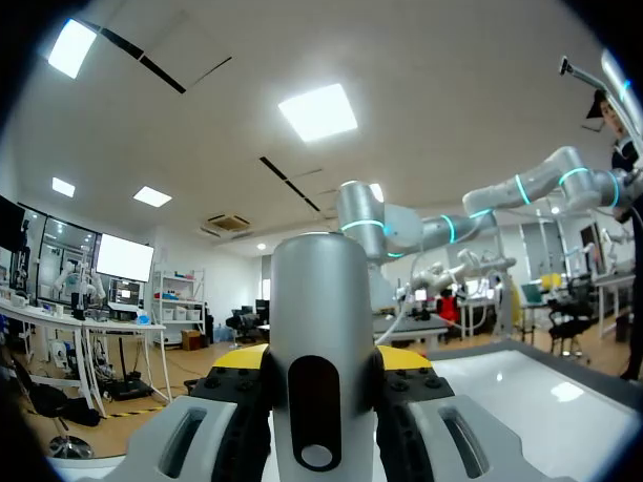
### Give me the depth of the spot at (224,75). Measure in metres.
1.34 m

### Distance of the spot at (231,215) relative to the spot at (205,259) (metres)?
1.76 m

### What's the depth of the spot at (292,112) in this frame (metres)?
1.77 m

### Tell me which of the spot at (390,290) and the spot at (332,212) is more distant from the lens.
The spot at (332,212)

